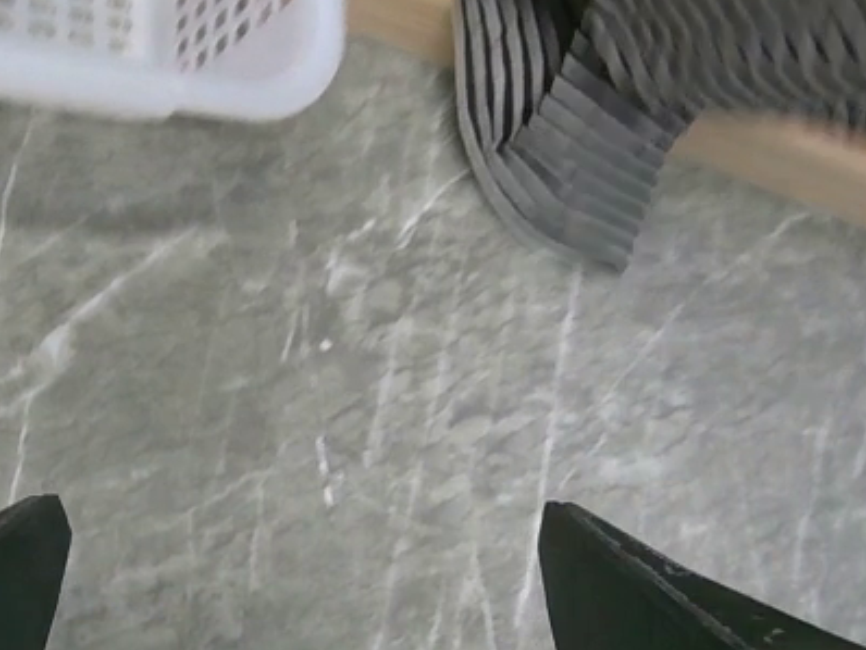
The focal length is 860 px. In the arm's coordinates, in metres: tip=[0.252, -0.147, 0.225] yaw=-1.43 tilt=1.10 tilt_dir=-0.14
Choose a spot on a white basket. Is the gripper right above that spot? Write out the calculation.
White basket: at (127, 3)
Spot straight below the gripper: (60, 527)
Offset right in the picture ≈ 0.011 m
Offset up in the picture ≈ 0.222 m
Picture right, in the arm's axes = (cos(yaw), sin(yaw)) = (cos(-1.43), sin(-1.43)) = (0.140, -0.990)
Picture up, in the arm's axes = (-sin(yaw), cos(yaw)) = (0.990, 0.140)
Move = offset right · picture right + offset up · picture up = 0.011 · (0.140, -0.990) + 0.222 · (0.990, 0.140) = (0.221, 0.020) m
Target = tip + move = (0.252, -0.147) + (0.221, 0.020) = (0.473, -0.127) m
Distance to move = √(0.221² + 0.020²) = 0.222 m
Lined up (within 0.02 m)? 0.222 ≥ 0.02, so no
